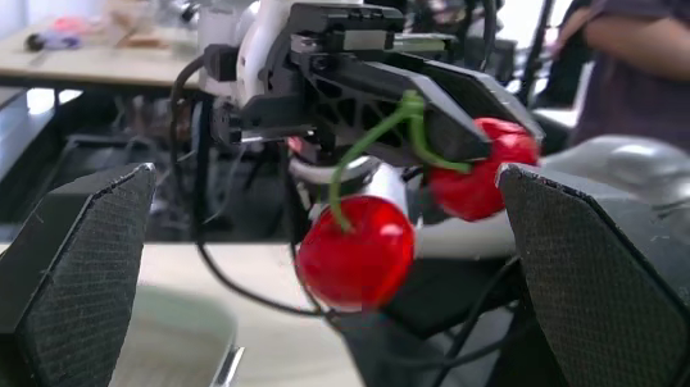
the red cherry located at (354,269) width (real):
3 centimetres
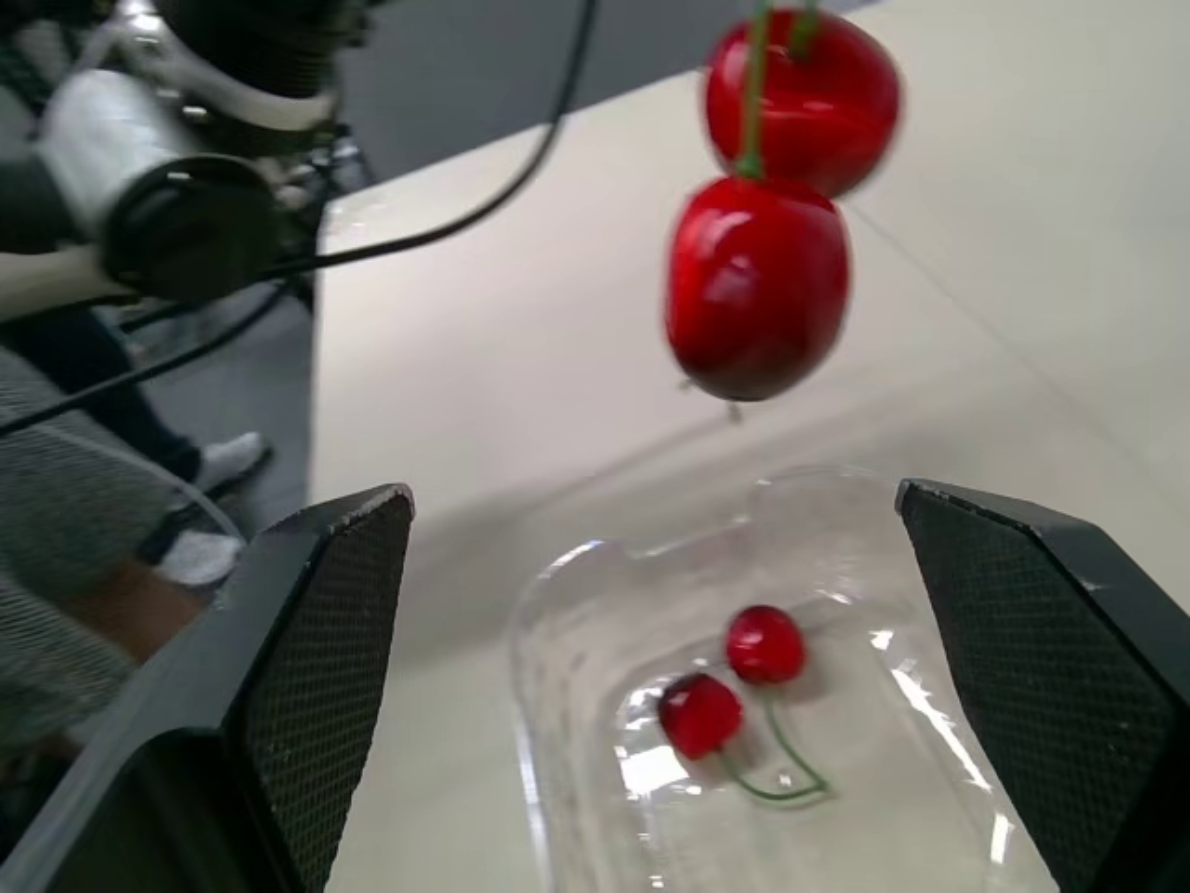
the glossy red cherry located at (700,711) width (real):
3 centimetres
